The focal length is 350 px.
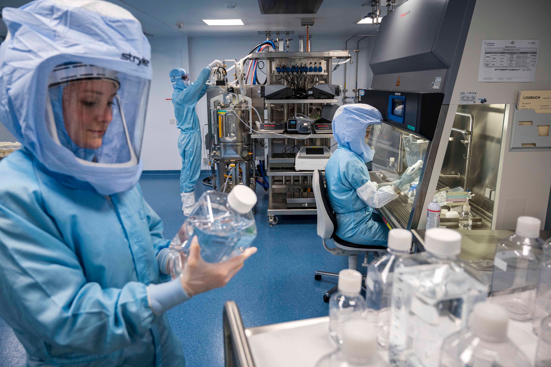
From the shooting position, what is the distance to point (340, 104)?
20.5 feet

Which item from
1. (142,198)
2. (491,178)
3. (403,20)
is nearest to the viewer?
(142,198)

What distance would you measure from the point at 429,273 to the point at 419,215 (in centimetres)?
111

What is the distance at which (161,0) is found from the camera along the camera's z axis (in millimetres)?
3432

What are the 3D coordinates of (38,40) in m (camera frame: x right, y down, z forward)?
(-0.48, -0.29, 0.70)

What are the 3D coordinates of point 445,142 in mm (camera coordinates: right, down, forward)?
(758, -182, 1542)

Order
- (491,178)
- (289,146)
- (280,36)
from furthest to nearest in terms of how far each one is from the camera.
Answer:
1. (280,36)
2. (289,146)
3. (491,178)

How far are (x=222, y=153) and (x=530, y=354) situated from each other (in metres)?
3.85

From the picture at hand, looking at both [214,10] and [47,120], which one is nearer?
[47,120]

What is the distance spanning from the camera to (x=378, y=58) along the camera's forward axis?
2496 millimetres

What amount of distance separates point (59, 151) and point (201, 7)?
3.59 metres

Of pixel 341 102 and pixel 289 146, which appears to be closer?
pixel 289 146

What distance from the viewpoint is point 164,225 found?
3.96 metres

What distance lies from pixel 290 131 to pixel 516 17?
2.73m

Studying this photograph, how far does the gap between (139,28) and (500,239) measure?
63.6 inches

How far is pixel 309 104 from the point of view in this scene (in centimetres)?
450

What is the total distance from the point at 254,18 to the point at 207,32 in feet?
4.73

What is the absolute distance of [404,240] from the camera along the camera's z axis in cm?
71

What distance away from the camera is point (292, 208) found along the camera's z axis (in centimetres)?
400

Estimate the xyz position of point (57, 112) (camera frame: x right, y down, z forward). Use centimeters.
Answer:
(-49, -16, 78)

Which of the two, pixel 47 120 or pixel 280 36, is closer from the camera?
pixel 47 120

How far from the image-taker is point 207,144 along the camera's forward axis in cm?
536

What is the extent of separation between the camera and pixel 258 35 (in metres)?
5.93
